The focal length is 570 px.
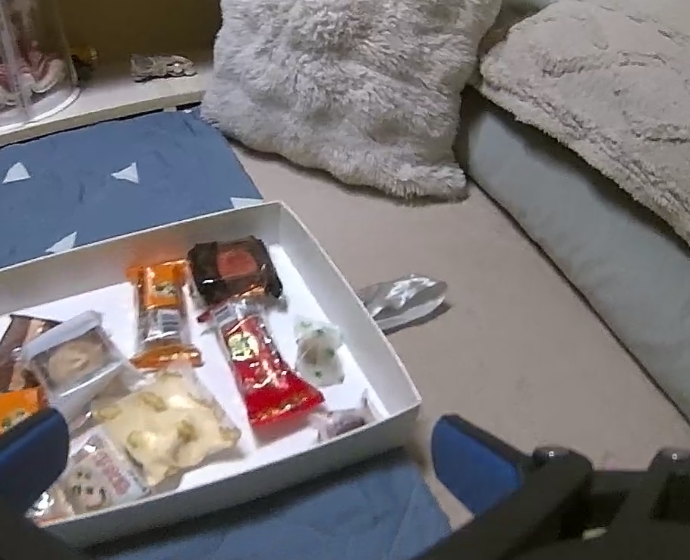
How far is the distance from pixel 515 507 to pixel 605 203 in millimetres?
534

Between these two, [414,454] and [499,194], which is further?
[499,194]

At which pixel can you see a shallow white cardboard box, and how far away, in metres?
[394, 361], 0.415 metres

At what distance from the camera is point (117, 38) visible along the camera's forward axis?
89.9 centimetres

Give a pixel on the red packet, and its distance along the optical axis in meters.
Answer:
[269,372], 0.419 meters

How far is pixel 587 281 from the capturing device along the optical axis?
56.2 centimetres

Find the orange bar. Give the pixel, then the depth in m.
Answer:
(165, 316), 0.451 m

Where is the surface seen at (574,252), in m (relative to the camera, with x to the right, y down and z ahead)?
(0.250, -0.030, 0.576)

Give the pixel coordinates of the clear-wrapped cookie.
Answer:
(75,361)

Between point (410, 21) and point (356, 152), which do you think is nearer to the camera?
point (410, 21)

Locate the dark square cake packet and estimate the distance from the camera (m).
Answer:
(234, 266), 0.499 m

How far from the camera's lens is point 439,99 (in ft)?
2.08

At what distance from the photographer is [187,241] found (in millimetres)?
534

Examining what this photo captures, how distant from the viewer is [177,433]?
0.37 meters

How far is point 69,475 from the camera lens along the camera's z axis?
1.098ft

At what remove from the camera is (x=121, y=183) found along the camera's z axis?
2.051 feet

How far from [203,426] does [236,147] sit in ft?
1.47

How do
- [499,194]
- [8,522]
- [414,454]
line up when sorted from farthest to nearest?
[499,194]
[414,454]
[8,522]

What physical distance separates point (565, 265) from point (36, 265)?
1.786 feet

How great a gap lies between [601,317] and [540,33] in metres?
0.32

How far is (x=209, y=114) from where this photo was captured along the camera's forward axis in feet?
2.37

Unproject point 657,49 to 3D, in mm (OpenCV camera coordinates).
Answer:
(328, -229, 477)
